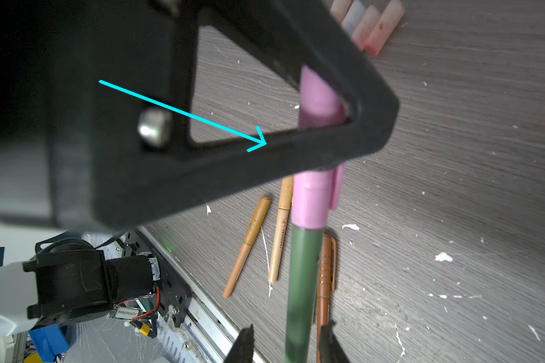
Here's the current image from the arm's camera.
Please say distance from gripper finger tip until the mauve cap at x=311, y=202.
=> The fingertips are 5.5 cm from the mauve cap at x=311, y=202.
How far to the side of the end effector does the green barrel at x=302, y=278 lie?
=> 0.6 cm right, approximately.
